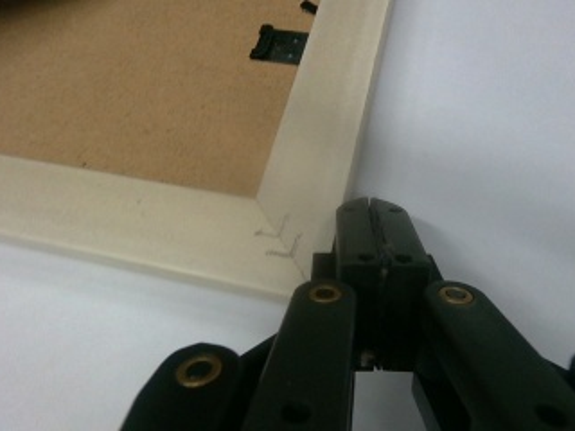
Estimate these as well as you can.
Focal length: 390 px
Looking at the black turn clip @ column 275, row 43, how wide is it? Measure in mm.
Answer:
20 millimetres.
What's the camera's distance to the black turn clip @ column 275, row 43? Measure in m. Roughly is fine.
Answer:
0.17 metres.
